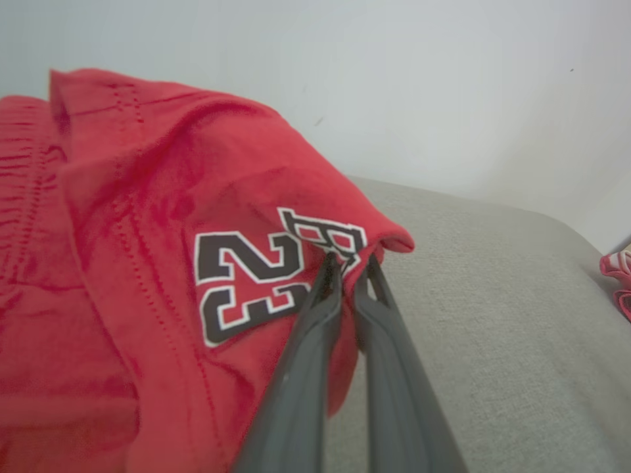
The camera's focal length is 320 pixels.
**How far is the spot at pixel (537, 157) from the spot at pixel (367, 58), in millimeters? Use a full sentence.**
Going straight from the spot at pixel (537, 157) to the spot at pixel (367, 58) covers 420 mm.

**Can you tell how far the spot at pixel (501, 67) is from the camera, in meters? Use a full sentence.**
The range from the camera to the spot at pixel (501, 67) is 0.447 m.

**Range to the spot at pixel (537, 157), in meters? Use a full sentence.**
The distance between the lens and the spot at pixel (537, 157) is 0.585 m.

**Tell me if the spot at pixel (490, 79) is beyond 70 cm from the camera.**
No

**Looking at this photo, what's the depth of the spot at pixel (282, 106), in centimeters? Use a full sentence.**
The camera sees the spot at pixel (282, 106) at a depth of 40.6 cm.

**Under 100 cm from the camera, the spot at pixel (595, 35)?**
Yes

